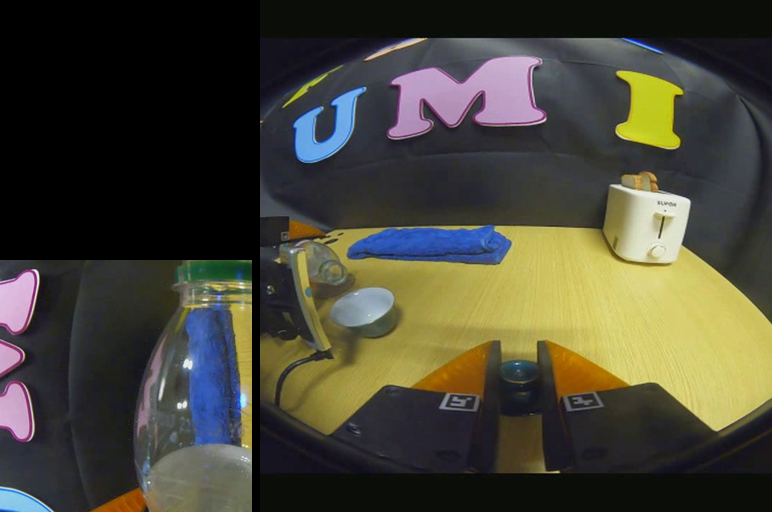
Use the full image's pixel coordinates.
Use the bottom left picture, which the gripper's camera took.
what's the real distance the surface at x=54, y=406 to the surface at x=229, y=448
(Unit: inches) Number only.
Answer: 14.6
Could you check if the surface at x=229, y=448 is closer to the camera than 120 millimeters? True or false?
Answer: true
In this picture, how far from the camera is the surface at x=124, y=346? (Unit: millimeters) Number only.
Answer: 402
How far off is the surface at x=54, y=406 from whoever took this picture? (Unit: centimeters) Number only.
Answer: 39.3
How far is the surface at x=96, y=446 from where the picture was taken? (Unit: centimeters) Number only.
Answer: 40.1
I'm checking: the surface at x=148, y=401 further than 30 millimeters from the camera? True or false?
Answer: true
